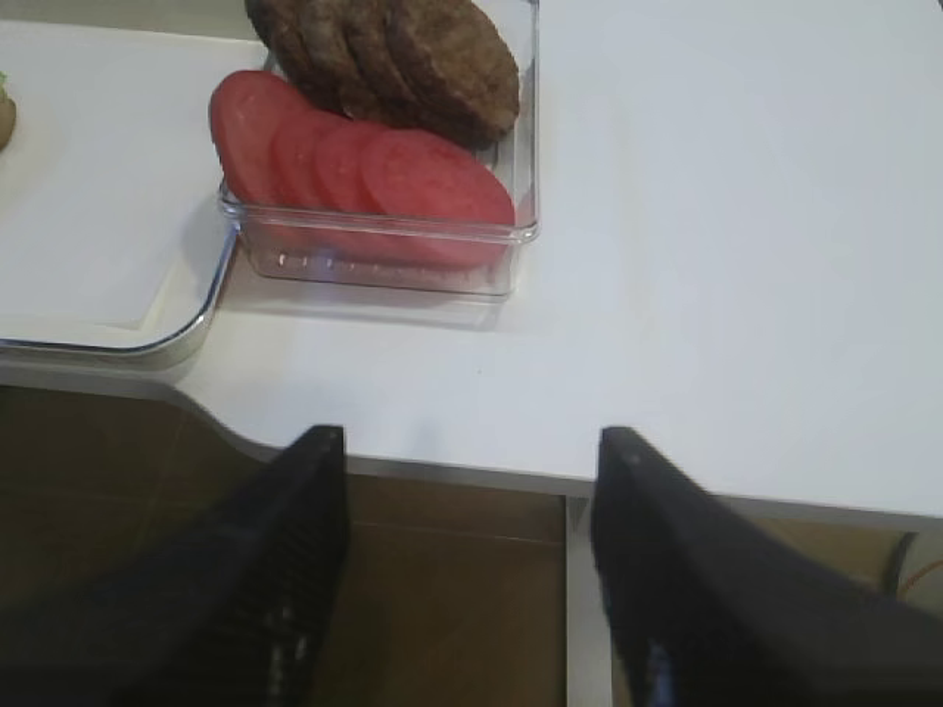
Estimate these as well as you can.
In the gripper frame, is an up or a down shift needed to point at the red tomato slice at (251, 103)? Move the gripper up.
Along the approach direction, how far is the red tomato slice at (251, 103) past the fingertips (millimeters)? It's 222 mm.
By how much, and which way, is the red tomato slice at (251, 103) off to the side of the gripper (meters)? Maybe 0.095 m to the left.
